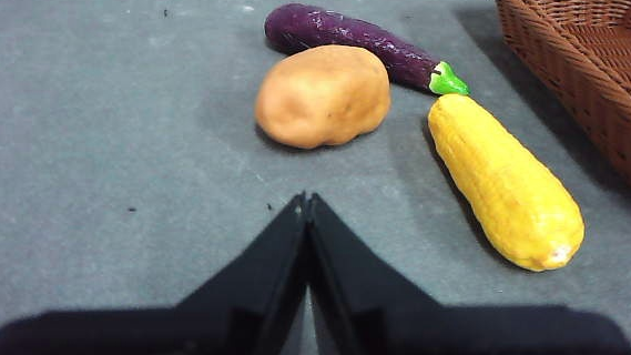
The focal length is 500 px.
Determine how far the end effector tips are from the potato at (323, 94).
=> I estimate 154 millimeters.
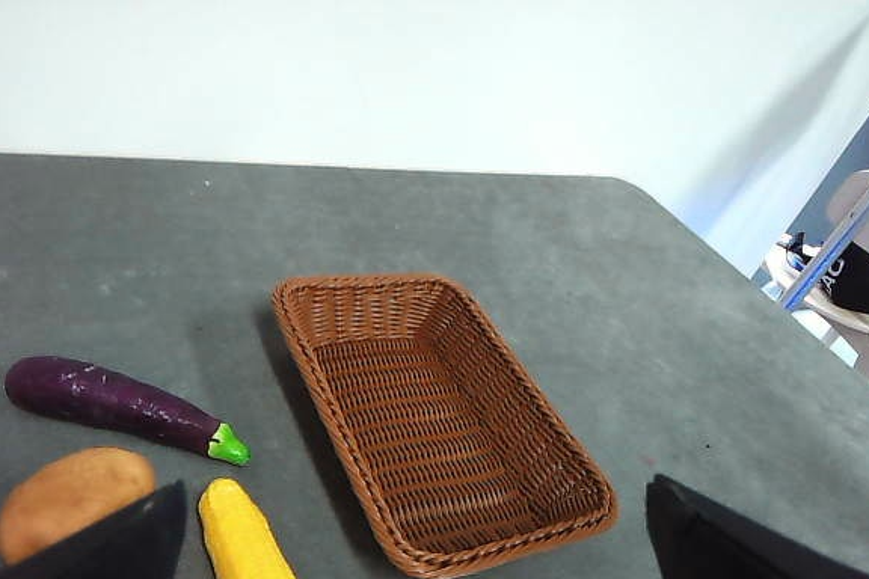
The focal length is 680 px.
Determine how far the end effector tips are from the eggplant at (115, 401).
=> I estimate 399 millimeters.
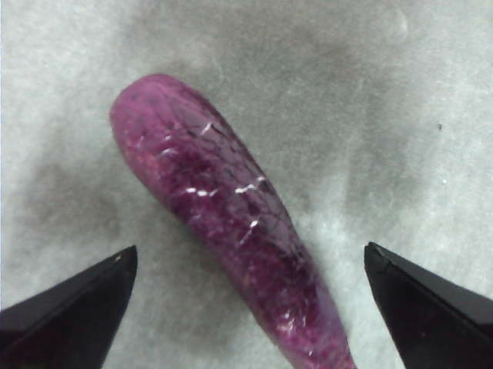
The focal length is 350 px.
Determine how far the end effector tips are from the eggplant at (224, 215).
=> I estimate 22 millimeters.
